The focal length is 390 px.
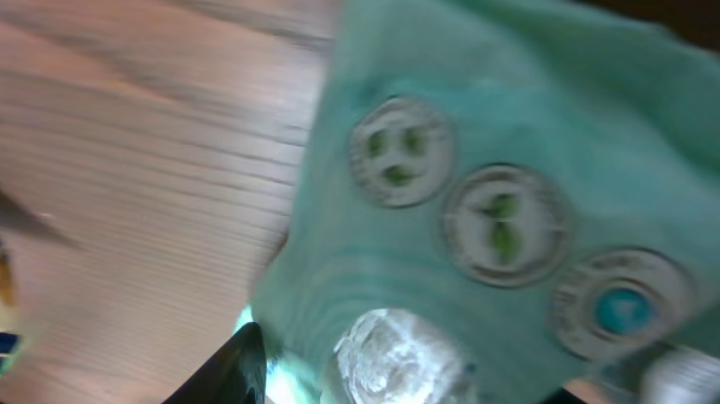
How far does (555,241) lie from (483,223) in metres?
0.011

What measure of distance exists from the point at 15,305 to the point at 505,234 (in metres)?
0.155

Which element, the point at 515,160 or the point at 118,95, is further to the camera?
the point at 118,95

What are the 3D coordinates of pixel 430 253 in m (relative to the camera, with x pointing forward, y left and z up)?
(0.069, -0.012, -0.009)

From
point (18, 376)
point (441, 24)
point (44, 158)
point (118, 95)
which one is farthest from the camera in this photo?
point (18, 376)

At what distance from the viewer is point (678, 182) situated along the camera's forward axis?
58 mm

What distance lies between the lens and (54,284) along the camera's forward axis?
0.156 metres

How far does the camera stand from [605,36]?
2.23 inches

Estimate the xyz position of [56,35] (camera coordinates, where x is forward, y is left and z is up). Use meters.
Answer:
(0.078, 0.063, 0.034)

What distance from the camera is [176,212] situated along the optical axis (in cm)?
10.7

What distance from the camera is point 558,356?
65mm

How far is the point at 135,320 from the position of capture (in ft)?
0.524

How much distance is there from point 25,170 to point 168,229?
0.045 metres

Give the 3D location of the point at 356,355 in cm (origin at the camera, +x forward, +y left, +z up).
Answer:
(8.0, 0.1, -3.2)

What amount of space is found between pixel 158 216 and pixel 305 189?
5.2cm

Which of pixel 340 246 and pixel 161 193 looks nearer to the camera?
pixel 340 246

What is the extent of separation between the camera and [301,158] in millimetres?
85

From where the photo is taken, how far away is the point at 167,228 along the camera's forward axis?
11.3 centimetres

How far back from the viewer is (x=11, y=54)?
8.4cm

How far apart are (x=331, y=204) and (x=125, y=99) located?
53 mm

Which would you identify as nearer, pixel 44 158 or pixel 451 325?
pixel 451 325

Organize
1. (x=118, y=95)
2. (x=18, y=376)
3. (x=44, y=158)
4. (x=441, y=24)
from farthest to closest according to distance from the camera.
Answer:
(x=18, y=376)
(x=44, y=158)
(x=118, y=95)
(x=441, y=24)

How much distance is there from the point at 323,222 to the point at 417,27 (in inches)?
1.59
